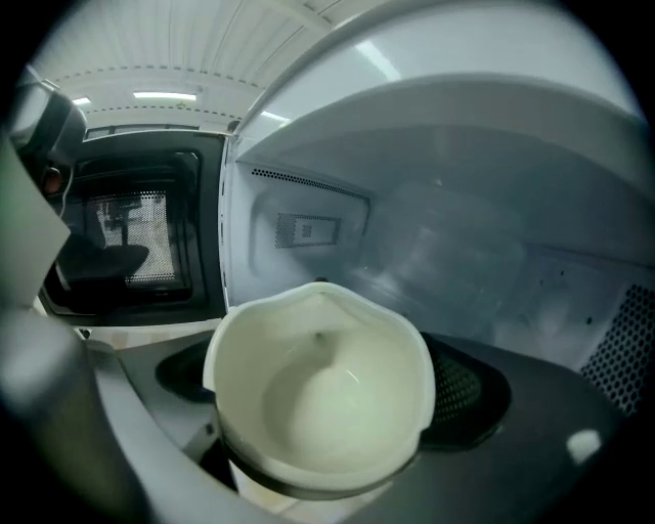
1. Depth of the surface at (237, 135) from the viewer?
11 cm
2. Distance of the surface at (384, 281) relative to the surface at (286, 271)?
20 cm
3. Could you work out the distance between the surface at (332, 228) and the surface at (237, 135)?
21 cm
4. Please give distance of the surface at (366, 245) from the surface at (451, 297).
19 cm
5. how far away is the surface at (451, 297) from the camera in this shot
21 cm
